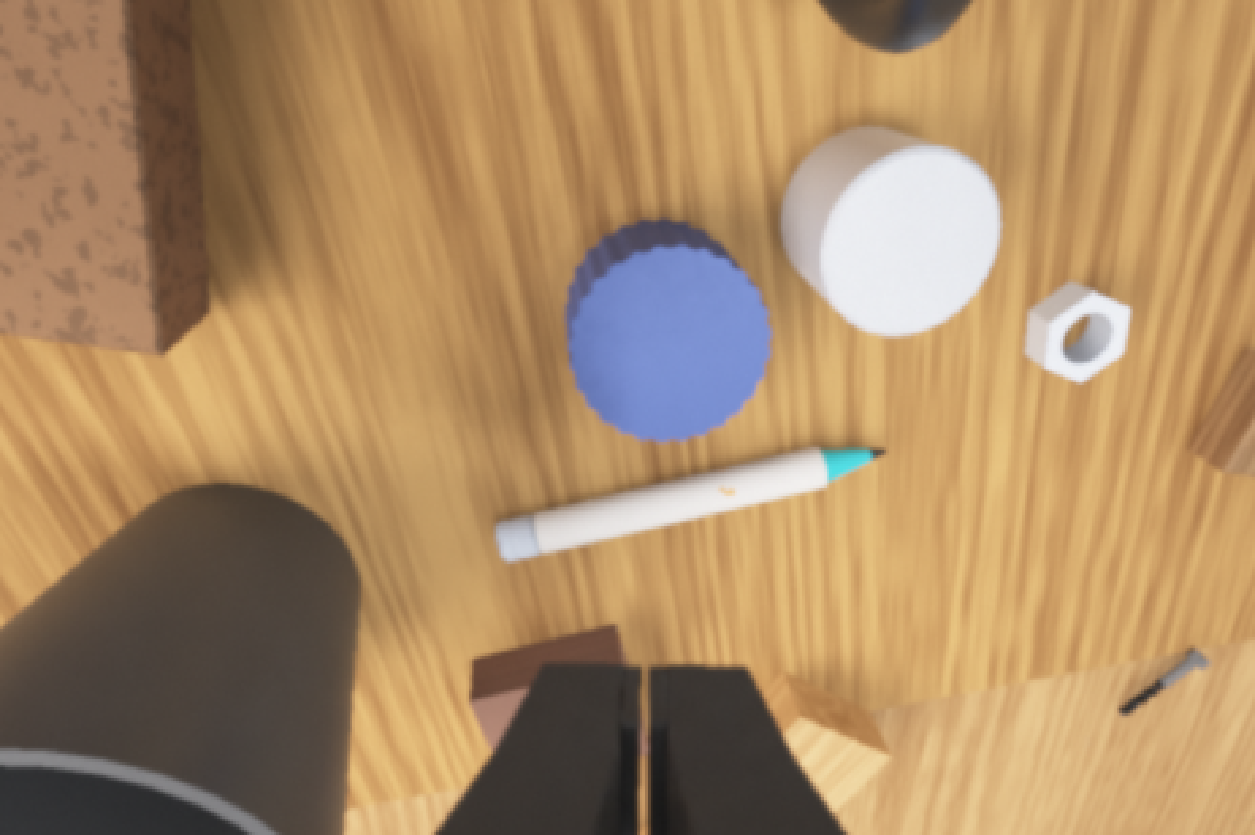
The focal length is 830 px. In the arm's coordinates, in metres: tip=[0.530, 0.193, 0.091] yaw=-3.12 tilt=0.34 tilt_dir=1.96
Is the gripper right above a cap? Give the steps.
Cap: pixel (665, 332)
Going straight down, the gripper lands at: (589, 385)
Offset right in the image: about 0.014 m
Offset up in the image: about 0.022 m
Image right, in the arm's axes = (cos(yaw), sin(yaw)) = (cos(-3.12), sin(-3.12)) = (-1.000, -0.022)
Image up, in the arm's axes = (-sin(yaw), cos(yaw)) = (0.022, -1.000)
Move = offset right * image right + offset up * image up = 0.014 * (-1.000, -0.022) + 0.022 * (0.022, -1.000) = (-0.014, -0.022) m
Target = tip + move = (0.530, 0.193) + (-0.014, -0.022) = (0.516, 0.171) m
Length of the move = sqrt((-0.014)^2 + (-0.022)^2) = 0.026 m
Lined up (within 0.02 m)? 0.026 >= 0.02, so no
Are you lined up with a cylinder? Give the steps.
Cylinder: pixel (890, 229)
Going straight down, the gripper lands at: (589, 385)
Offset right in the image: about 0.055 m
Offset up in the image: about 0.043 m
Image right, in the arm's axes = (cos(yaw), sin(yaw)) = (cos(-3.12), sin(-3.12)) = (-1.000, -0.022)
Image up, in the arm's axes = (-sin(yaw), cos(yaw)) = (0.022, -1.000)
Move = offset right * image right + offset up * image up = 0.055 * (-1.000, -0.022) + 0.043 * (0.022, -1.000) = (-0.054, -0.044) m
Target = tip + move = (0.530, 0.193) + (-0.054, -0.044) = (0.476, 0.149) m
Length of the move = sqrt((-0.054)^2 + (-0.044)^2) = 0.070 m
Lined up (within 0.02 m)? 0.070 >= 0.02, so no
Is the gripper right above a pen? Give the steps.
Pen: pixel (676, 500)
Going straight down, the gripper lands at: (589, 385)
Offset right in the image: about 0.020 m
Offset up in the image: about -0.026 m
Image right, in the arm's axes = (cos(yaw), sin(yaw)) = (cos(-3.12), sin(-3.12)) = (-1.000, -0.022)
Image up, in the arm's axes = (-sin(yaw), cos(yaw)) = (0.022, -1.000)
Move = offset right * image right + offset up * image up = 0.020 * (-1.000, -0.022) + (-0.026) * (0.022, -1.000) = (-0.021, 0.026) m
Target = tip + move = (0.530, 0.193) + (-0.021, 0.026) = (0.509, 0.219) m
Length of the move = sqrt((-0.021)^2 + 0.026^2) = 0.033 m
Lined up (within 0.02 m)? 0.033 >= 0.02, so no
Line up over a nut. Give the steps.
Nut: pixel (1093, 340)
Going straight down, the gripper lands at: (589, 385)
Offset right in the image: about 0.123 m
Offset up in the image: about 0.010 m
Image right, in the arm's axes = (cos(yaw), sin(yaw)) = (cos(-3.12), sin(-3.12)) = (-1.000, -0.022)
Image up, in the arm's axes = (-sin(yaw), cos(yaw)) = (0.022, -1.000)
Move = offset right * image right + offset up * image up = 0.123 * (-1.000, -0.022) + 0.010 * (0.022, -1.000) = (-0.123, -0.013) m
Target = tip + move = (0.530, 0.193) + (-0.123, -0.013) = (0.407, 0.180) m
Length of the move = sqrt((-0.123)^2 + (-0.013)^2) = 0.124 m
Lined up to begin with (within 0.02 m)? 0.124 >= 0.02, so no
